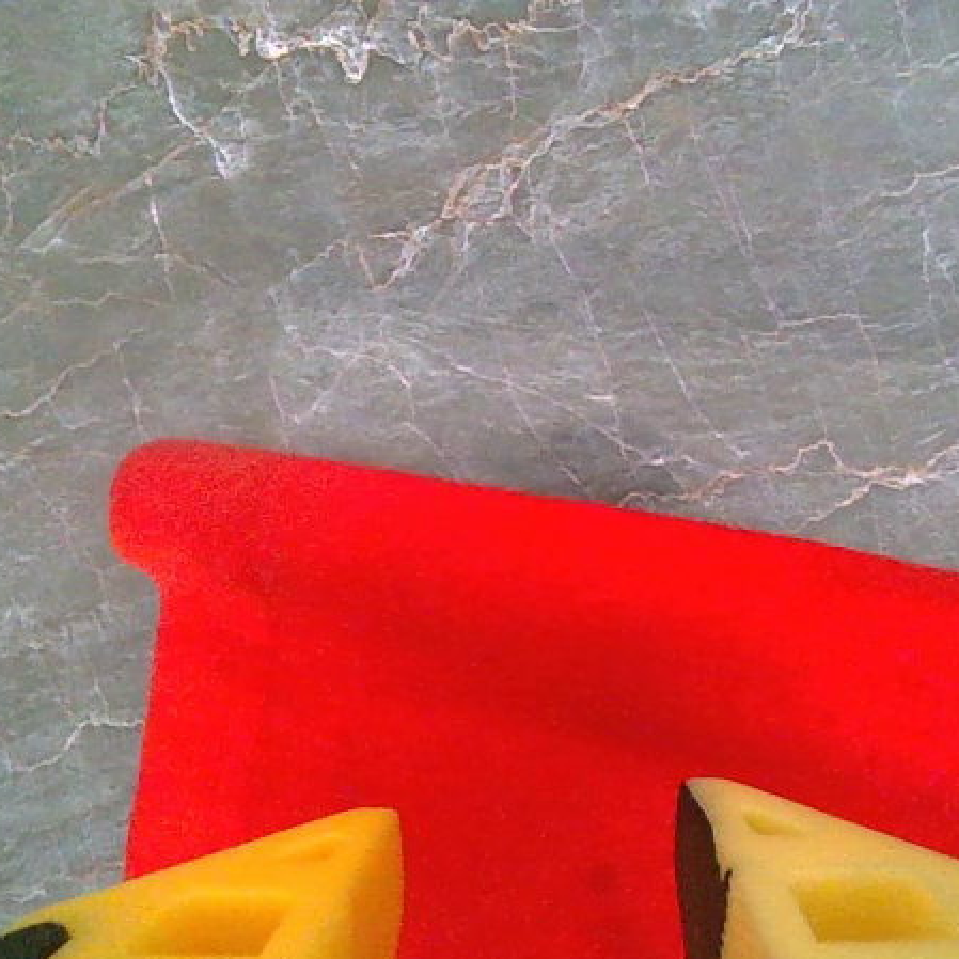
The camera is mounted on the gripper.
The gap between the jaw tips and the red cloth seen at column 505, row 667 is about 1.5 inches.
